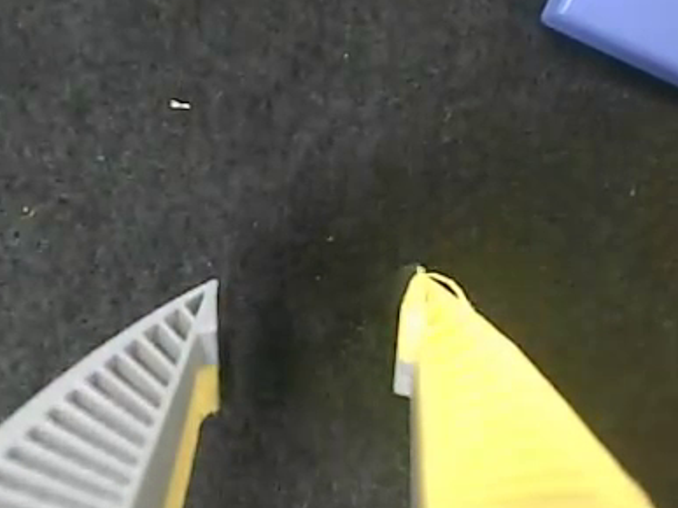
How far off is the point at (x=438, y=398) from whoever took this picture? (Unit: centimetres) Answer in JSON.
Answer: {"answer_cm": 10.9}
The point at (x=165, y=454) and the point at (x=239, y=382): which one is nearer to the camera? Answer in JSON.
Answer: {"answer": "point at (x=165, y=454)"}
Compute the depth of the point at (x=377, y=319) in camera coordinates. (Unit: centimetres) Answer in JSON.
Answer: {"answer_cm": 14.0}
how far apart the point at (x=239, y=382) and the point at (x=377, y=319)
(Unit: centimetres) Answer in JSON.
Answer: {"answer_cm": 2.6}
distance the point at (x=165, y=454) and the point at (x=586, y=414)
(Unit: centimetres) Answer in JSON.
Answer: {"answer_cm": 8.0}
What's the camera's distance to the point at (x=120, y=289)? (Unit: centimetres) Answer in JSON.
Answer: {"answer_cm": 13.5}
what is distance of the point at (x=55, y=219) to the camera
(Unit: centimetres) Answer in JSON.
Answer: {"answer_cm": 13.2}
